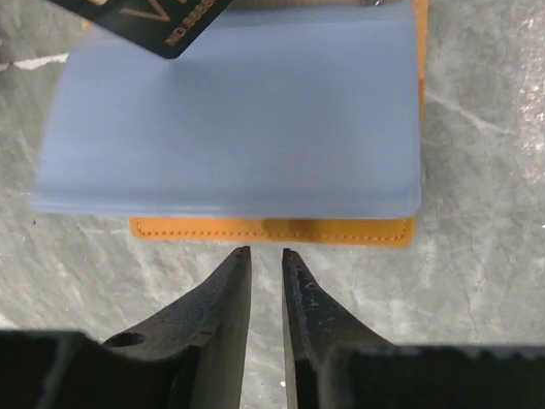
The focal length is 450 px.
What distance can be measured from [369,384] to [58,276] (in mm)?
196

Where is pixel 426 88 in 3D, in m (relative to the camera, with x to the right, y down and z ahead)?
(0.046, -0.035, 0.132)

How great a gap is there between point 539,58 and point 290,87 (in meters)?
0.073

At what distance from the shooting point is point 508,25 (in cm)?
12.0

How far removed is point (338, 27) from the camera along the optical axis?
109 mm

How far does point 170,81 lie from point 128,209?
3.4cm

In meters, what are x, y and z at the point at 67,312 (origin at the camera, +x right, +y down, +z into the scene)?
(-0.095, 0.050, 0.208)

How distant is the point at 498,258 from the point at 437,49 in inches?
2.97

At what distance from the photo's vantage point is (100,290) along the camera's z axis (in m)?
0.197

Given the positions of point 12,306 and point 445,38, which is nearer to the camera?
point 445,38

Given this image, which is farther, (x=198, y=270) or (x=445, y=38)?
(x=198, y=270)

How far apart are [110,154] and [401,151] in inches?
2.72

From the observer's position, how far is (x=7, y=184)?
0.181 m

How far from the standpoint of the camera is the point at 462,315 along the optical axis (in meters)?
0.166

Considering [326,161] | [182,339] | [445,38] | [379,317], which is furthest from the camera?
[379,317]

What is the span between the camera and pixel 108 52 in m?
0.122

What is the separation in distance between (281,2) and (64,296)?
0.160 metres

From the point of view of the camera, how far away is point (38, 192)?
0.110 meters

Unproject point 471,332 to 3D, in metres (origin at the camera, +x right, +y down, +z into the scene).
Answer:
(0.076, 0.049, 0.168)

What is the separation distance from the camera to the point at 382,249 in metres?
0.160

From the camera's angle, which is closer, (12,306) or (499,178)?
(499,178)

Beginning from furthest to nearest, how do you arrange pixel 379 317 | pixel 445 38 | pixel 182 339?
pixel 379 317, pixel 445 38, pixel 182 339

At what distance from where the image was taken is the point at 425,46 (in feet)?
0.418
